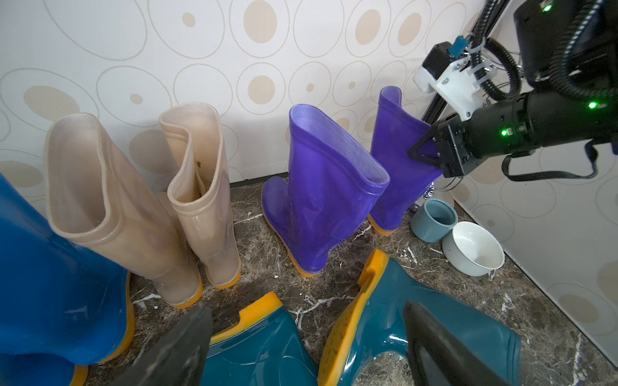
**If a vertical crop line were drawn between the grey-blue cup located at (434, 208) and the purple boot located at (316, 208), which side, left or right, should you keep to retain the purple boot located at (316, 208)?**
left

**To slide the purple boot located at (316, 208) away from the grey-blue cup located at (434, 208), which way do I push it, right or left, from the camera's view?**
left

